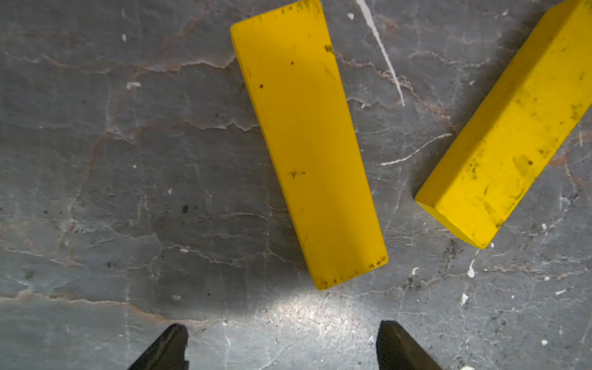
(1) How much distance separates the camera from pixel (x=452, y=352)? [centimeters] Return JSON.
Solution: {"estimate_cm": 13.3}
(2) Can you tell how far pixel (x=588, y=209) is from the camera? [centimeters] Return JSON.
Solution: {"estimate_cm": 13.4}
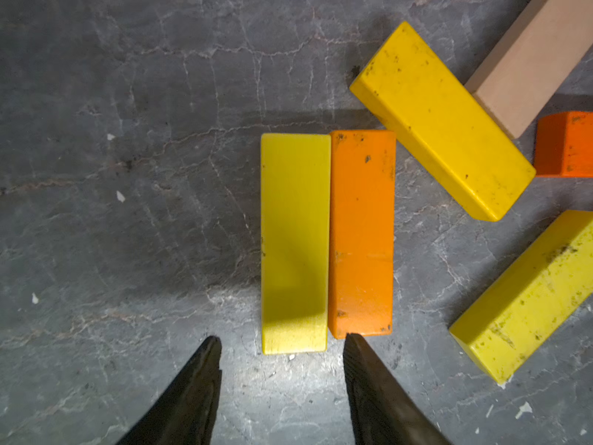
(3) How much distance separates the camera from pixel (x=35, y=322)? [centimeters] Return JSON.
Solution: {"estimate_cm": 10.7}
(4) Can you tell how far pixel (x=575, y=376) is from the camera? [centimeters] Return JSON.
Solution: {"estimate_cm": 15.8}
